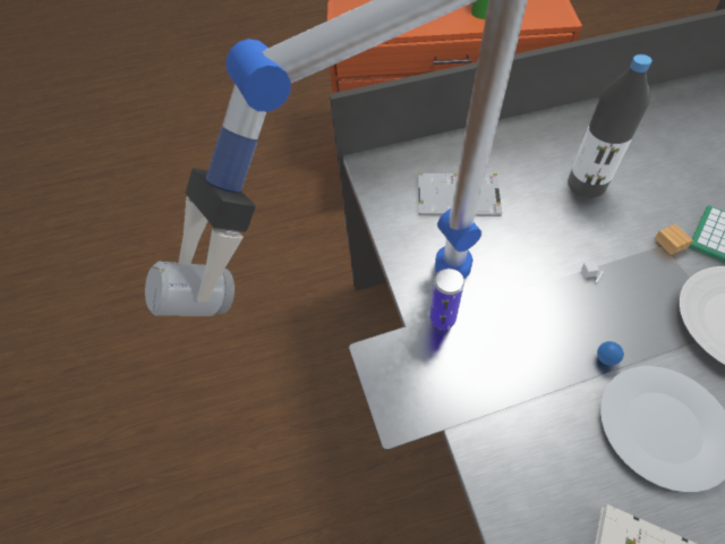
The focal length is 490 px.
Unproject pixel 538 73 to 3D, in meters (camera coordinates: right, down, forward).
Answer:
(0.428, -0.484, 1.192)

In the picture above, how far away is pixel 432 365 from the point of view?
0.898 m

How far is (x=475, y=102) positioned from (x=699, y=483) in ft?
2.199

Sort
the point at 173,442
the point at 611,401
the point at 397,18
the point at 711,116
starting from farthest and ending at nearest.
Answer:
1. the point at 173,442
2. the point at 711,116
3. the point at 611,401
4. the point at 397,18

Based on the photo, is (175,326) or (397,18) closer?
(397,18)

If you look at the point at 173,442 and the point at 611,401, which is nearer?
the point at 611,401

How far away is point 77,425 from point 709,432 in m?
1.639

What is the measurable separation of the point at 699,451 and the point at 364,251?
101.8 centimetres

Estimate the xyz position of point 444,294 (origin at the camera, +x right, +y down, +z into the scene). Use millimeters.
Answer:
(140, 38, 833)

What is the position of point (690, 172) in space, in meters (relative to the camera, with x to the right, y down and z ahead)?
(0.761, -0.230, 1.136)

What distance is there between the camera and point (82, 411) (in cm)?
155.0

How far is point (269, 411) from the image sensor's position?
4.975 feet

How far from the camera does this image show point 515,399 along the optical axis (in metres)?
0.853

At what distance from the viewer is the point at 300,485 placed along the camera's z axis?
1389 millimetres

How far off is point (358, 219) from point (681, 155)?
0.829 m

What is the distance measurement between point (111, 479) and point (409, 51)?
1.590 metres

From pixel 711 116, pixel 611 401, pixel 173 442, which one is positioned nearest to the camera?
pixel 611 401

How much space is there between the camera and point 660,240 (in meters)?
1.016

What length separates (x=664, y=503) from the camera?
0.751 m

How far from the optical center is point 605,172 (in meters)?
1.048

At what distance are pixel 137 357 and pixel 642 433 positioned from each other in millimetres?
1481

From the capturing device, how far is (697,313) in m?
0.918
